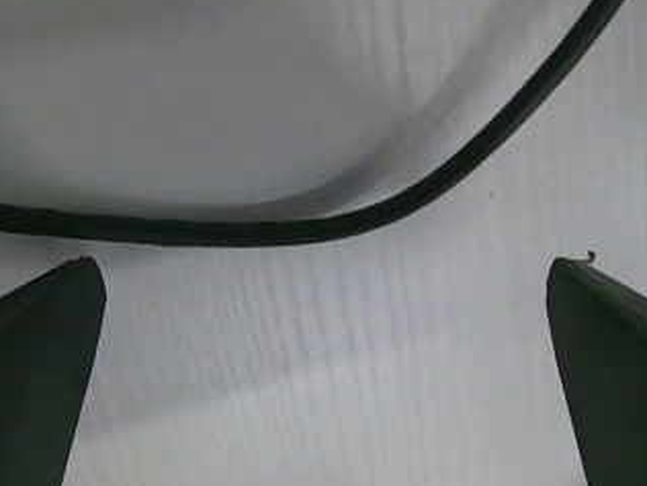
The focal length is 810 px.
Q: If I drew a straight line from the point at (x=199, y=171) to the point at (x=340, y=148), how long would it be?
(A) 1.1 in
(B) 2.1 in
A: A
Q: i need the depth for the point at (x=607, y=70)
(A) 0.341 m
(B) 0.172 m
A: B
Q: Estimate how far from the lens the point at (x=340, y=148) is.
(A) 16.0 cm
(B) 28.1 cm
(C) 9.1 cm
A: A
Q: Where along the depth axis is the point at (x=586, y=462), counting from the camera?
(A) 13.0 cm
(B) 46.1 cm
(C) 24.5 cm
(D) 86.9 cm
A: A
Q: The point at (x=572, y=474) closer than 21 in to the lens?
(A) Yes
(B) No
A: A
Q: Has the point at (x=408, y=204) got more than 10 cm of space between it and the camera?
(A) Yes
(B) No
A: A
